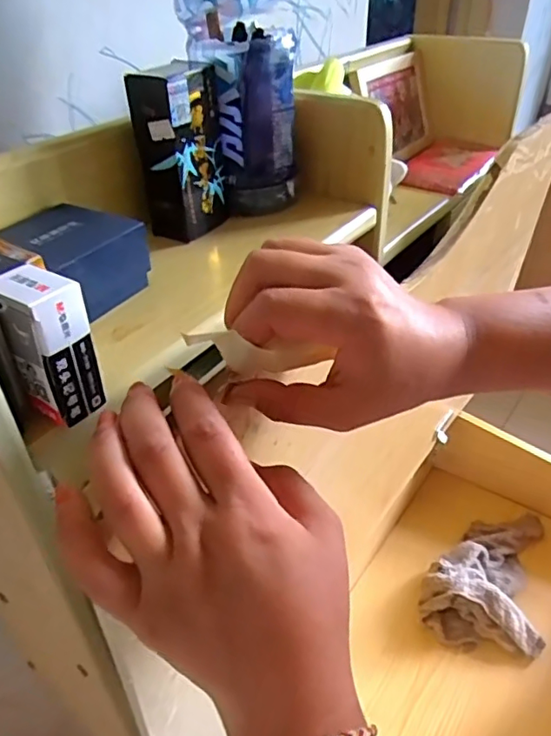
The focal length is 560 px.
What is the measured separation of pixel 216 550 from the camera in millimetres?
214

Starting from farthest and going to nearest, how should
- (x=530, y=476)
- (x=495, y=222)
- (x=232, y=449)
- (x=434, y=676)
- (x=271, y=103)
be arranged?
(x=530, y=476), (x=434, y=676), (x=495, y=222), (x=271, y=103), (x=232, y=449)

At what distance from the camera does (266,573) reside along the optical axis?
0.216 m

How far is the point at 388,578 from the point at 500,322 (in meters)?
0.629

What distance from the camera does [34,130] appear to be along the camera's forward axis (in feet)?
1.512

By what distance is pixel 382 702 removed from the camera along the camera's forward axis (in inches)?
27.57

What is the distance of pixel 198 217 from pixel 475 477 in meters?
0.745

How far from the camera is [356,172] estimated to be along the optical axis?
490mm

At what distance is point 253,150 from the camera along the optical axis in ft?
1.475

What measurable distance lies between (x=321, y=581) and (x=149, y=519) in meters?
0.075

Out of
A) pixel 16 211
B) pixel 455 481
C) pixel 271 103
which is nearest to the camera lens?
pixel 16 211

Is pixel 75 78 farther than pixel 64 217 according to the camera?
Yes

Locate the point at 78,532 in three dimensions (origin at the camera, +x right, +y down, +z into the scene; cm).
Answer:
(-7.4, 6.2, 21.1)

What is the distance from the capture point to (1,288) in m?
0.242

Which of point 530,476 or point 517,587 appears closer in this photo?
point 517,587

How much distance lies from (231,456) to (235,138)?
1.002 feet

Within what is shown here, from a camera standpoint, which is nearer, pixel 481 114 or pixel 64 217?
pixel 64 217

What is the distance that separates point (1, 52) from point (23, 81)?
2.4 cm

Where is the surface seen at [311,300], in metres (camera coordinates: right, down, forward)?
(0.016, -0.030, 0.246)

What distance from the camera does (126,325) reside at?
349mm

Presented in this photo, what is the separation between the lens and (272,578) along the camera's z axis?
21.6 cm

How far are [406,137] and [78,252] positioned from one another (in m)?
0.581

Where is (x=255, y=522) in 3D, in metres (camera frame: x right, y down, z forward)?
(-0.008, 0.060, 0.218)
